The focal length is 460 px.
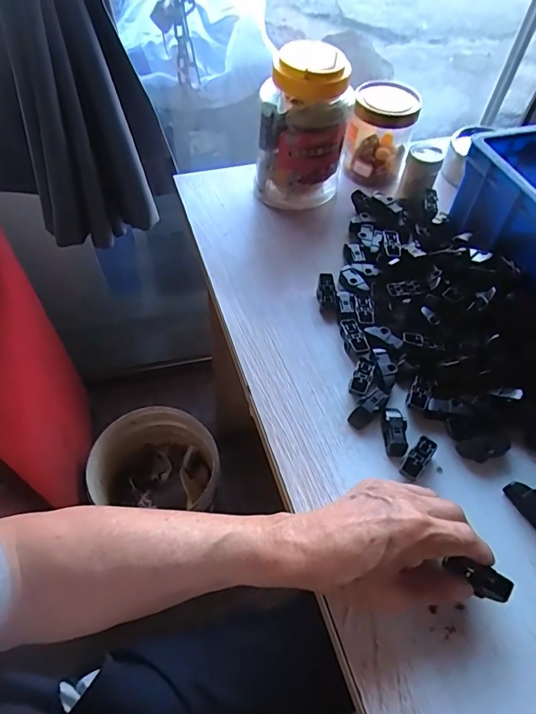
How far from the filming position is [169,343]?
1449mm

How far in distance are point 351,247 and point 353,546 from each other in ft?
1.19

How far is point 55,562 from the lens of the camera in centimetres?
32.4

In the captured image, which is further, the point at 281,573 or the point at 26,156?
the point at 26,156

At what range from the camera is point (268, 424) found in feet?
1.41

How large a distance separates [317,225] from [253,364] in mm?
236

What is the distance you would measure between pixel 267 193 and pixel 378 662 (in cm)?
52.7

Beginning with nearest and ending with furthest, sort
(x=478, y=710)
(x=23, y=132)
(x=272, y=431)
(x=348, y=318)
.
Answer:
(x=478, y=710)
(x=272, y=431)
(x=348, y=318)
(x=23, y=132)

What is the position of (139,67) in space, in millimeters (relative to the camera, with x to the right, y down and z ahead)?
(-271, -613, 963)

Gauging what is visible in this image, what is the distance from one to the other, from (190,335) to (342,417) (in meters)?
1.05

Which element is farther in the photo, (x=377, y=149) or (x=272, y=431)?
(x=377, y=149)

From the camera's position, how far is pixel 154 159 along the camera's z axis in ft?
2.26

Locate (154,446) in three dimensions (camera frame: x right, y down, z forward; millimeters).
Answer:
(-276, 219, 1110)

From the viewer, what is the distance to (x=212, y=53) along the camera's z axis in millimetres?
1015

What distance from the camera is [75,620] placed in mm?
338

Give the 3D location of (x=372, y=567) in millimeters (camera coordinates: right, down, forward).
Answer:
(70, 141, 305)

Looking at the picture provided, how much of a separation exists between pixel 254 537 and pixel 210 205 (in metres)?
0.43

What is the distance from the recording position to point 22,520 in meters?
0.35

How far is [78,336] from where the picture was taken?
140.9cm

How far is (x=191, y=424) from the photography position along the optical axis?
1.03m

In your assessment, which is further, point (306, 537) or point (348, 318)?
point (348, 318)

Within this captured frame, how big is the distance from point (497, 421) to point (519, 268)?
6.53 inches

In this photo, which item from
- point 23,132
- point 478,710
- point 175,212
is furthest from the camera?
point 175,212
